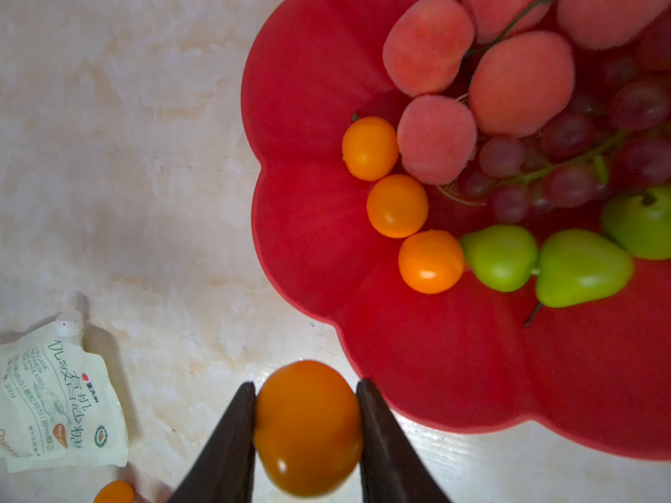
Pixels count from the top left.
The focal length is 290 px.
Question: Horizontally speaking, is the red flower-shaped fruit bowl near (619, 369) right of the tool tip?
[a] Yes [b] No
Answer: [a]

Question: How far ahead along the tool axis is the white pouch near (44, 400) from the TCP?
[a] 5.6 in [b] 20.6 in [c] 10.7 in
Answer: [a]

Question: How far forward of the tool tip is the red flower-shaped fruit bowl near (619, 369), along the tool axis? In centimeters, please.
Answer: 2.0 cm

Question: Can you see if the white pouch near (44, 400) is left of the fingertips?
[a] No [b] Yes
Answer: [b]

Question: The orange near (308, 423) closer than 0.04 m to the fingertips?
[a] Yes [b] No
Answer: [a]

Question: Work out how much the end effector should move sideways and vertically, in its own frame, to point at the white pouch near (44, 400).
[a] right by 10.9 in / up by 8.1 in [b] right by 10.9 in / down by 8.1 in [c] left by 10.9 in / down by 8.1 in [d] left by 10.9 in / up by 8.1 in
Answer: [c]

